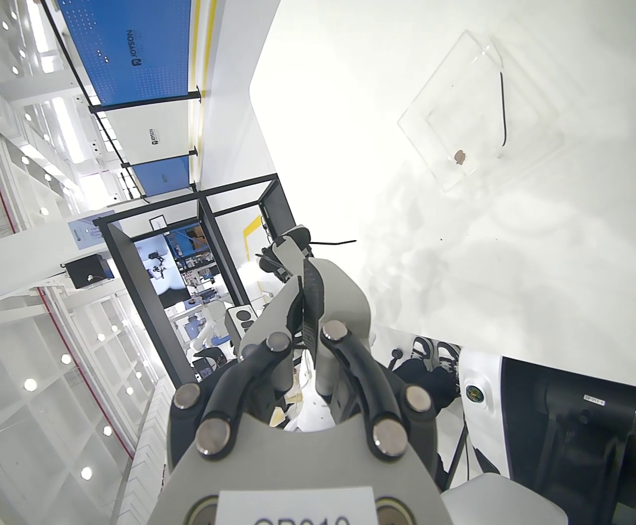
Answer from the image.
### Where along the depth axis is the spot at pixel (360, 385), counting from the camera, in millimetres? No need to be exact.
71 mm.

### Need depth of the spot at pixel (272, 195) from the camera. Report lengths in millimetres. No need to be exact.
1275 mm.

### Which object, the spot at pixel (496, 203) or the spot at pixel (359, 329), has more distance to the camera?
The spot at pixel (496, 203).

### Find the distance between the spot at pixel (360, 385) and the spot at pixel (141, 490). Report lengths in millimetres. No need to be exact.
5013 mm.

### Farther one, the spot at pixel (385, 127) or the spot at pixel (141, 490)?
The spot at pixel (141, 490).

